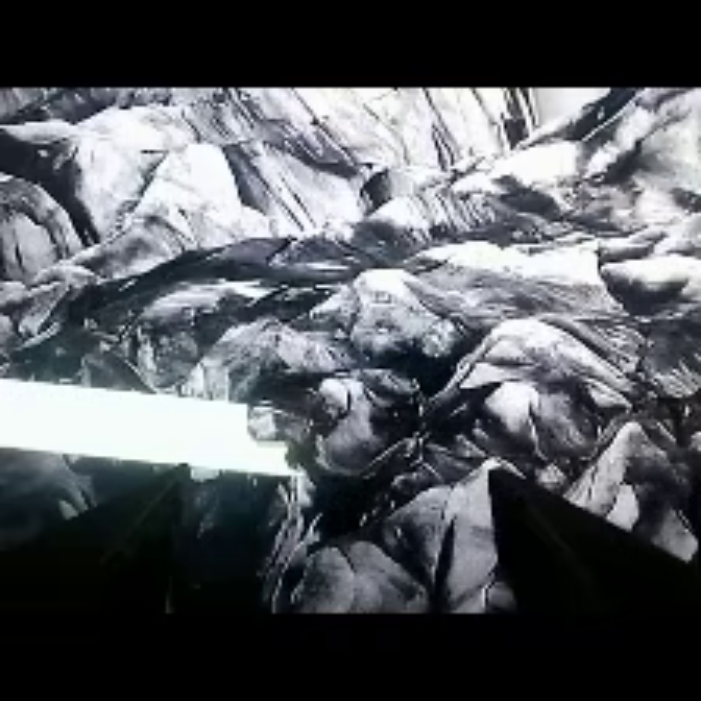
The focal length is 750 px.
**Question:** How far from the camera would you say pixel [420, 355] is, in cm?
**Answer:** About 33.4 cm.

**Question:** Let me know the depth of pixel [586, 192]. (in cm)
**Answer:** Looks like 32.8 cm.

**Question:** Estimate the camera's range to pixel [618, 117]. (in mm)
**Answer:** 326 mm from the camera.

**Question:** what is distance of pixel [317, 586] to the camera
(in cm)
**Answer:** The depth is 34.1 cm.

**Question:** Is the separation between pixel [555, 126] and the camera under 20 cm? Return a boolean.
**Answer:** False

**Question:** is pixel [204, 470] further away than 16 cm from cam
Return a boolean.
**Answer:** True

